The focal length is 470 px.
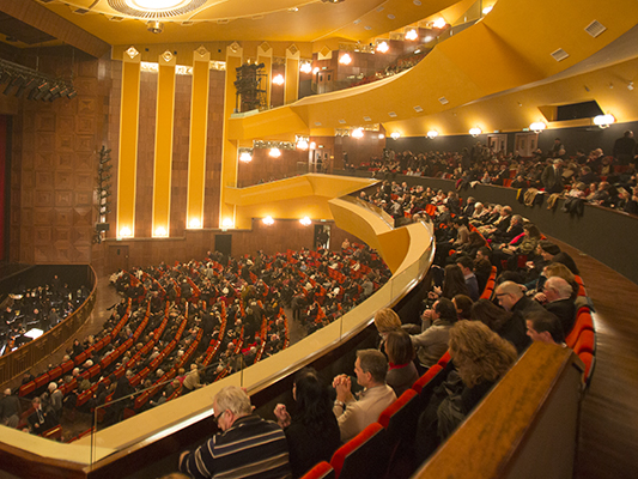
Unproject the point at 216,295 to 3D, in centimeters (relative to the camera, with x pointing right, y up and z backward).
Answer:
(-254, -137, -1148)

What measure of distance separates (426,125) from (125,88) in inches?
410

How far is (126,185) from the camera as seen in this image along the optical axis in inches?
634

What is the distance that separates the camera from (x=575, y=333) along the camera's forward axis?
2932 millimetres

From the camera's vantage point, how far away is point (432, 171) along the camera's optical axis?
1312 cm

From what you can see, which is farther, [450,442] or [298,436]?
[298,436]

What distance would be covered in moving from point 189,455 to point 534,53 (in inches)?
282

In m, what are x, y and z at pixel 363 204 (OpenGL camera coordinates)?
(1.07, 0.87, -11.64)

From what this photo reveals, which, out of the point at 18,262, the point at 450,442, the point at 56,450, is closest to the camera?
the point at 450,442

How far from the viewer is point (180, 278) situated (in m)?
13.4

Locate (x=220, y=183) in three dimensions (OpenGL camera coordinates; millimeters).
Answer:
(-3679, 2081, -17434)

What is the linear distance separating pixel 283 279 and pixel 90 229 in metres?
5.92

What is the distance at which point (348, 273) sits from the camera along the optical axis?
1134 cm

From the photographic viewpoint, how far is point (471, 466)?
814 millimetres

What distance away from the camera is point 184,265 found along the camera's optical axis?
52.3 feet

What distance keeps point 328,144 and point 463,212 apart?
1047 cm

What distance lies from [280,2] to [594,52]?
8.55 m

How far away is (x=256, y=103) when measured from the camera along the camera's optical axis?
16754mm

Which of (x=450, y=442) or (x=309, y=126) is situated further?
(x=309, y=126)

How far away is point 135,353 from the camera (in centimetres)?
779

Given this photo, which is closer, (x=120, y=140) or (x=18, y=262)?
(x=18, y=262)

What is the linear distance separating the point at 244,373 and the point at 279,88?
1640cm

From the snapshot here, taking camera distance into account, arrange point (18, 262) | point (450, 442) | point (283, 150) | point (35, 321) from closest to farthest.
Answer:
point (450, 442) < point (35, 321) < point (18, 262) < point (283, 150)
